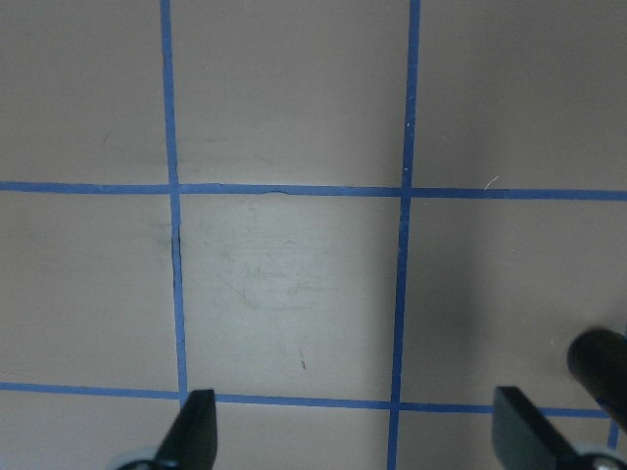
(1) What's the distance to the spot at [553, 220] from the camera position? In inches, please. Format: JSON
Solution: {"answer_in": 17.9}
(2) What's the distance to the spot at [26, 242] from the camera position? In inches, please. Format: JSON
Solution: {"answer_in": 19.4}
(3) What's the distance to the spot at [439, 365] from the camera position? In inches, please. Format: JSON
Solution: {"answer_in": 19.3}
